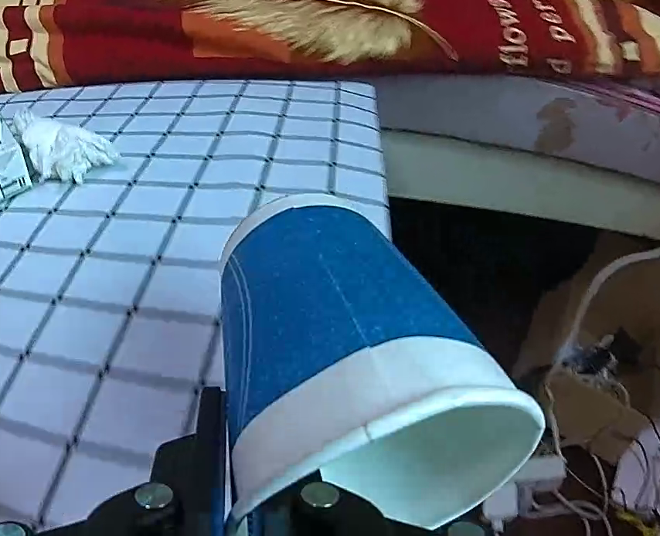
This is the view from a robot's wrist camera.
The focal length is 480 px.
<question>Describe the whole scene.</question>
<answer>A black gripper holds a tilted blue and white paper cup beside a table covered in a white cloth with a dark grid pattern. A crumpled white item and part of a small box lie on the left, and a patterned red fabric runs along the top. On the right, white cables and a cardboard box sit in a darker area below the table.</answer>
<question>Depth difference? the point at column 96, row 227 vs. the point at column 516, row 451. Measure in centimetres.</question>
<answer>15.9 cm.</answer>
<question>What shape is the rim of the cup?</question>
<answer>Round.</answer>
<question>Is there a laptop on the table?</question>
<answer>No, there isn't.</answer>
